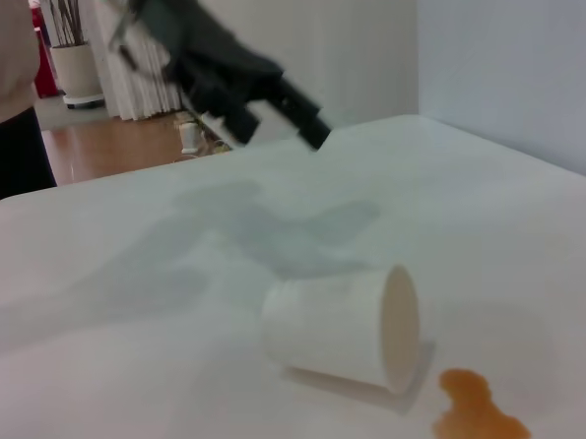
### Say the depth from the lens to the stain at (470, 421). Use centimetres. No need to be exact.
32 centimetres

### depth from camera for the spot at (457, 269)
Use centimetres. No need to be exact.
47 centimetres

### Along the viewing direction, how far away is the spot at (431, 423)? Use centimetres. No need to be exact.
33 centimetres

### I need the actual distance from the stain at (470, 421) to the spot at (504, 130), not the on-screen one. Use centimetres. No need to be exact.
45 centimetres

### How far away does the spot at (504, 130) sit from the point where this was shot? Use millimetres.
695 millimetres

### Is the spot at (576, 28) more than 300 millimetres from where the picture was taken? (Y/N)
Y

